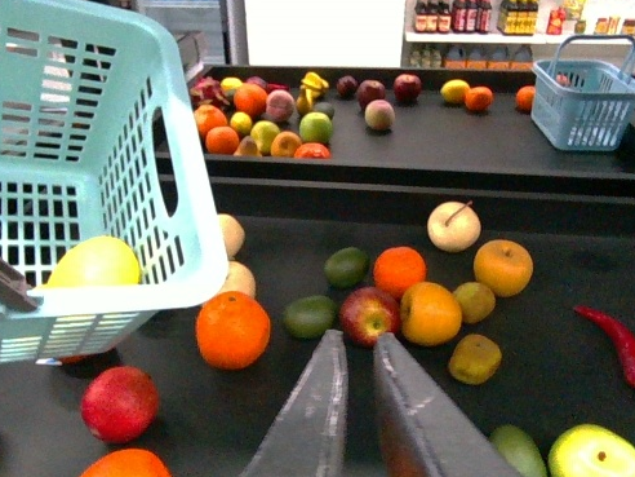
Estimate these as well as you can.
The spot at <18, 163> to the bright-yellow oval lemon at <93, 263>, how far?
About 19.1 centimeters
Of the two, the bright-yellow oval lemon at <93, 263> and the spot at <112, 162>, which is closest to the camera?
The bright-yellow oval lemon at <93, 263>
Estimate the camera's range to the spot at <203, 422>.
About 60.2 centimeters
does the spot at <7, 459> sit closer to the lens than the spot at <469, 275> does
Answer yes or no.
Yes
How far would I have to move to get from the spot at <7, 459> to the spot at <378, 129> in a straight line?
About 123.3 centimeters
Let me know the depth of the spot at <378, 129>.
About 152.3 centimeters
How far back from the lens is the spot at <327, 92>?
About 185.6 centimeters
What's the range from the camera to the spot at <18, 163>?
About 52.5 centimeters
